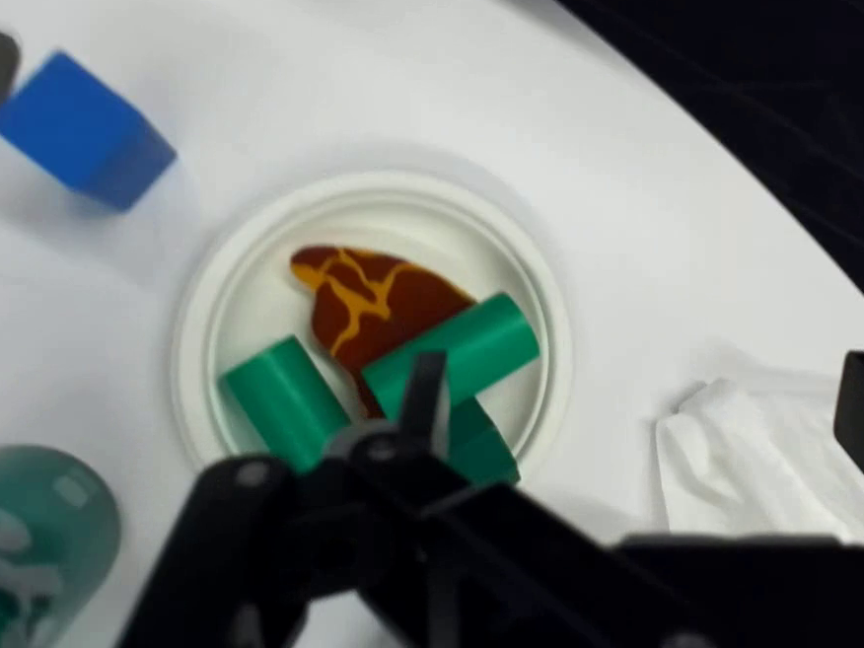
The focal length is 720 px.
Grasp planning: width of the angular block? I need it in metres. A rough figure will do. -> Looks like 0.03 metres.
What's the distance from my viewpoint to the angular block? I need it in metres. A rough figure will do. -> 0.20 metres or so.
